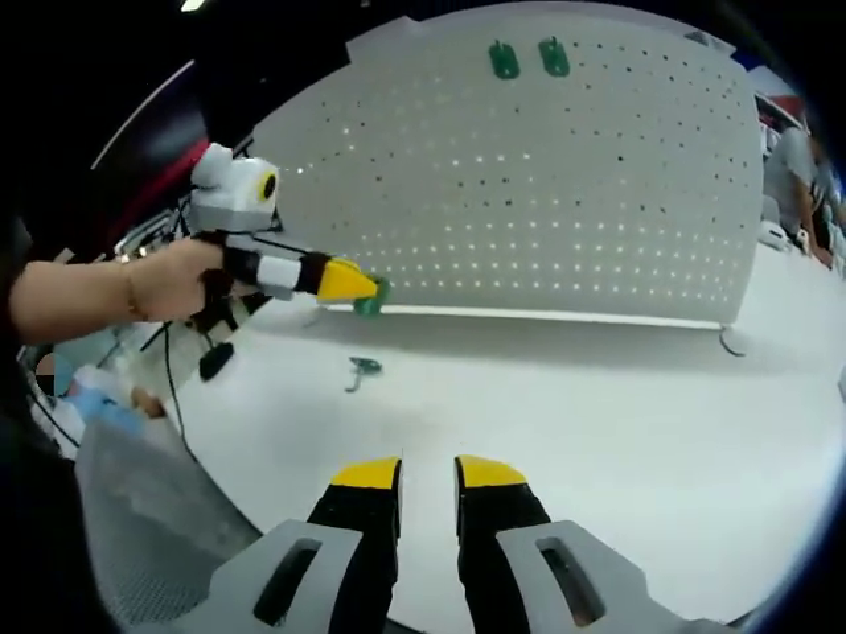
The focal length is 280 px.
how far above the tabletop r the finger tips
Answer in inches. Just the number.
4.1
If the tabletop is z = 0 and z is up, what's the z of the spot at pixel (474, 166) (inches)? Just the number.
7.8
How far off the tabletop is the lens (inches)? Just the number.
8.8
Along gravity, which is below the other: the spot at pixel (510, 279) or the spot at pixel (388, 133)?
spot at pixel (510, 279)
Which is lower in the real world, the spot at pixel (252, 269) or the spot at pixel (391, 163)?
spot at pixel (252, 269)
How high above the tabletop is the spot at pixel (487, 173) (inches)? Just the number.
7.5
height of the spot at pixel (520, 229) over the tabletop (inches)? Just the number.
4.8
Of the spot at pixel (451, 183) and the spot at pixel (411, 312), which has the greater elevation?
spot at pixel (451, 183)
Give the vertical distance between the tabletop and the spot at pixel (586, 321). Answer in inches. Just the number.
0.0
